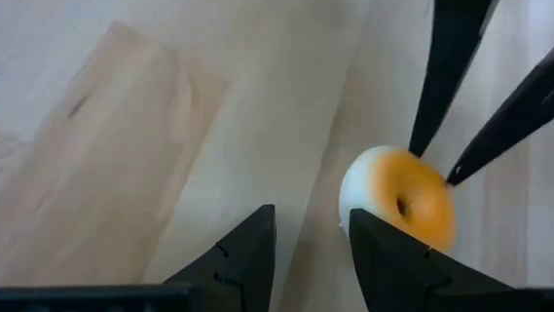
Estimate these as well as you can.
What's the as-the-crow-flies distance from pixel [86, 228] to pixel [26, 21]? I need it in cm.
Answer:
6.2
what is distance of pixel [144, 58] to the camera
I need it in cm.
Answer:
10.3
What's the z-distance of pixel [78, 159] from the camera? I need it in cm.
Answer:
9.0
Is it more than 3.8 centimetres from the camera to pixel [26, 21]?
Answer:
yes
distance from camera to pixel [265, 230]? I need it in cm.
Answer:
8.5
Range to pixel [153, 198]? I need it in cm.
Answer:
9.5
